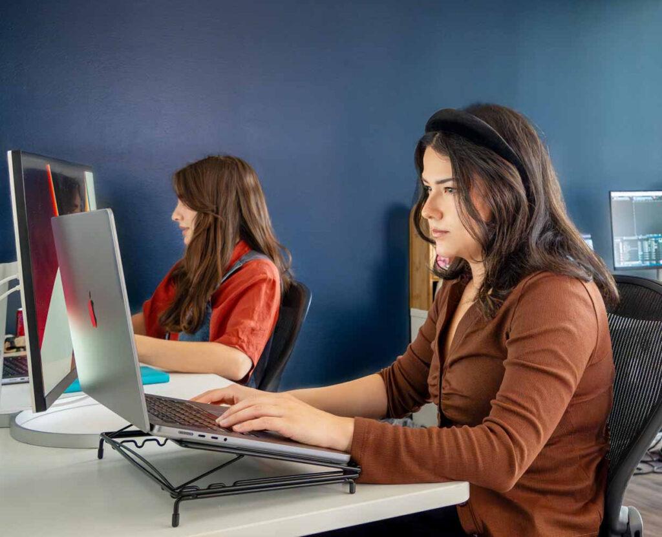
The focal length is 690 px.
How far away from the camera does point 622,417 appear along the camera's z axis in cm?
112

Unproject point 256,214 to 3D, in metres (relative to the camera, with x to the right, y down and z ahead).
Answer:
(-0.23, -0.17, 2.14)

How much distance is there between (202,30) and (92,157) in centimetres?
73

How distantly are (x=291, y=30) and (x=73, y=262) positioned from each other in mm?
2416

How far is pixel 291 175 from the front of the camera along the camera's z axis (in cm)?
317

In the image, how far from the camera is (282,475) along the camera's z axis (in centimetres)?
91

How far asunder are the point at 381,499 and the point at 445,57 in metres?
3.08

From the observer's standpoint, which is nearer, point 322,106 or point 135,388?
point 135,388

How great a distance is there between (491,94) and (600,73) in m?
0.79

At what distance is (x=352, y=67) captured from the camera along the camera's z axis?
3.30 metres

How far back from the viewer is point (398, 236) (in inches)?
136

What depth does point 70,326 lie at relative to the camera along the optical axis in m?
1.12

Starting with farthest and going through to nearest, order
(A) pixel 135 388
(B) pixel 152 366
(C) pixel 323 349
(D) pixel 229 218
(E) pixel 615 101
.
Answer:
(E) pixel 615 101 → (C) pixel 323 349 → (D) pixel 229 218 → (B) pixel 152 366 → (A) pixel 135 388

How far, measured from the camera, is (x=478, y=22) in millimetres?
3623

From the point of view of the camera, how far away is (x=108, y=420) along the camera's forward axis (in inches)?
47.1

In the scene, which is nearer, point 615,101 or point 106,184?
point 106,184

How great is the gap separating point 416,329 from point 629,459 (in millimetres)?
2386

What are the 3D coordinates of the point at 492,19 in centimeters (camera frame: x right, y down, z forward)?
(86, -133, 366)

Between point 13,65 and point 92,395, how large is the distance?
6.56 feet

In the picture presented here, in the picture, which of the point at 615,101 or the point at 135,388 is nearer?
the point at 135,388

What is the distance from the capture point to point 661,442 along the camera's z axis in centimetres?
325

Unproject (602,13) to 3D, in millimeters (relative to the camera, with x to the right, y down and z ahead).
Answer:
(1569, -1474, 3973)

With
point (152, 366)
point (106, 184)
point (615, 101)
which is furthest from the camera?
point (615, 101)
